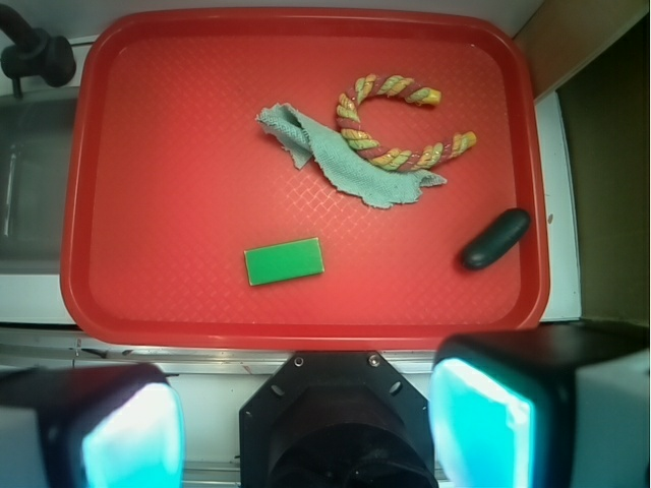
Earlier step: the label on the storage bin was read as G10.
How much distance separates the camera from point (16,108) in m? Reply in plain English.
The distance from the camera to point (16,108) is 0.298 m.

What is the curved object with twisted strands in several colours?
It looks like a short piece of twisted rope bent into a C shape.

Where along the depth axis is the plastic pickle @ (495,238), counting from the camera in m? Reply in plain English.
In this image, the depth of the plastic pickle @ (495,238) is roughly 0.280 m.

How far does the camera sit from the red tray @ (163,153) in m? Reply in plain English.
The red tray @ (163,153) lies at roughly 0.295 m from the camera.

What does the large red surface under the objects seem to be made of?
It seems to be made of textured plastic.

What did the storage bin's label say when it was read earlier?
G10

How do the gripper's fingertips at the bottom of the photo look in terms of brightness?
They glow a very bright cyan, washing out to white in places.

